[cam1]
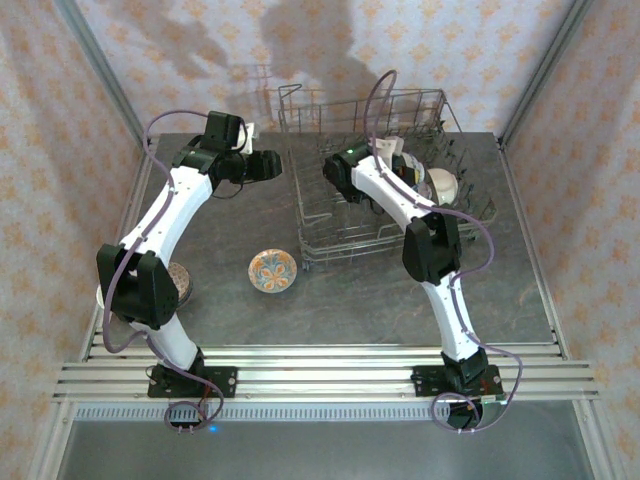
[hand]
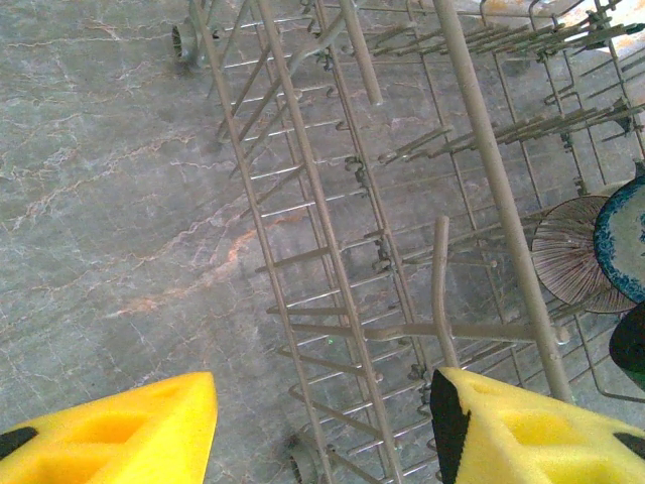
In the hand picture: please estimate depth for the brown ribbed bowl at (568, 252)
40.7 centimetres

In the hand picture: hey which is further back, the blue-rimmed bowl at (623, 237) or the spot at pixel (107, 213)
the blue-rimmed bowl at (623, 237)

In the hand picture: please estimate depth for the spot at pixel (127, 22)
30.9 centimetres

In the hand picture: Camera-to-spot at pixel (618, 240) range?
33.4 centimetres

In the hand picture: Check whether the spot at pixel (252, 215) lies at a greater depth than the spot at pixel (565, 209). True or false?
false

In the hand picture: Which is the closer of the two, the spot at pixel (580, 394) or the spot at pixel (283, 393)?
the spot at pixel (283, 393)

